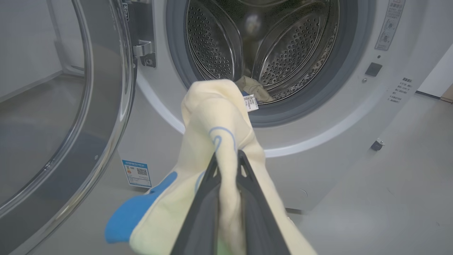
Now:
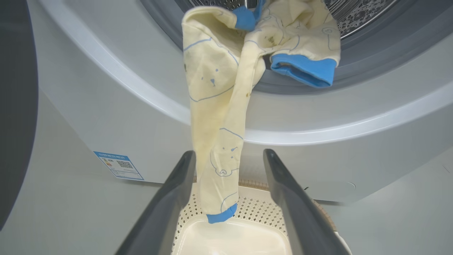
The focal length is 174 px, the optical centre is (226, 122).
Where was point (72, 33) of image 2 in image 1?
[144, 89]
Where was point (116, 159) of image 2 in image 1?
[137, 166]
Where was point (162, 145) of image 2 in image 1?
[174, 155]
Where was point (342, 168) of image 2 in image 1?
[291, 175]
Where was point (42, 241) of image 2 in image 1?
[64, 233]
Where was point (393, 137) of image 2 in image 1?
[314, 152]
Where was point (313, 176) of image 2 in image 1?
[273, 182]
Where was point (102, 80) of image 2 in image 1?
[152, 112]
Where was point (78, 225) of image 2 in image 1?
[95, 221]
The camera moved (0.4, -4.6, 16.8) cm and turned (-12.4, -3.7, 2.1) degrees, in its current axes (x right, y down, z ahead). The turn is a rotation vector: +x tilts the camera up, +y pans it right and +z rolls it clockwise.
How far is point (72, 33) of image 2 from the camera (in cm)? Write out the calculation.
Match in image 1: (144, 89)
Lens distortion: too large to triangulate
Estimated depth ≈ 15.3 cm
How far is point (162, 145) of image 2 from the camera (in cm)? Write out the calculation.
Match in image 1: (174, 155)
Lens distortion: small
With the camera's turn undone = (174, 155) rotated by (12.4, 3.7, -2.1) degrees = (187, 118)
Shift in y = 118 - 145 = -27 px
Pixels from centre = 118 - 122 = -4 px
Depth = (focal length · move down - pixels from centre · move ahead) / shift = (174 · (-4.6) - (-4) · 16.8) / (-27) = (-800.4 - (-67.2)) / (-27) = -733.2 / (-27) = 27.2 cm
